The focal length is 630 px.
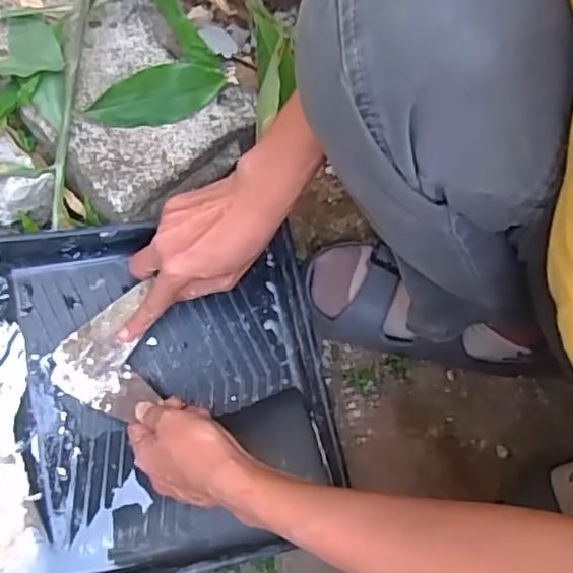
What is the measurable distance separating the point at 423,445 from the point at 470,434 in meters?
0.05

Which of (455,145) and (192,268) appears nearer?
(455,145)

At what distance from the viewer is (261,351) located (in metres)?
0.55

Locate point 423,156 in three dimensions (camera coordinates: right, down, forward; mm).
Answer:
(55, -52, 273)

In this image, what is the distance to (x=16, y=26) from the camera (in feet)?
1.80

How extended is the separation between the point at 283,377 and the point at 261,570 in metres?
0.16

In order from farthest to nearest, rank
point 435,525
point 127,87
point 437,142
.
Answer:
point 127,87
point 435,525
point 437,142

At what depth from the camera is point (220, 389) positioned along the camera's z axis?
1.740 ft

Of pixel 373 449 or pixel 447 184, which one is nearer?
pixel 447 184

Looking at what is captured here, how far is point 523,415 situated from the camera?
24.85 inches

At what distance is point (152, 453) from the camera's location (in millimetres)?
421

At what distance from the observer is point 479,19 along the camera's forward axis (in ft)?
0.80

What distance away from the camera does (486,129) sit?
0.862 ft

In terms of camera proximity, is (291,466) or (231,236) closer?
(231,236)

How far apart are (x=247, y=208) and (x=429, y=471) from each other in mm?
308

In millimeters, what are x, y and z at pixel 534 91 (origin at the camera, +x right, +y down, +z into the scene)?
(91, -72, 257)

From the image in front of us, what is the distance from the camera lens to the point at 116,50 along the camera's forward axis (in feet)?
1.87

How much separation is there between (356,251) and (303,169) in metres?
0.17

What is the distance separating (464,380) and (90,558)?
376 millimetres

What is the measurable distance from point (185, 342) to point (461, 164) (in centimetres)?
31.8

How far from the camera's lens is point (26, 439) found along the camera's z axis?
474 millimetres

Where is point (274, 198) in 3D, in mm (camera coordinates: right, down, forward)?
(-10, -60, 444)

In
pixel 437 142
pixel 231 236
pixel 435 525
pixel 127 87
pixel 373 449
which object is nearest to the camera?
pixel 437 142
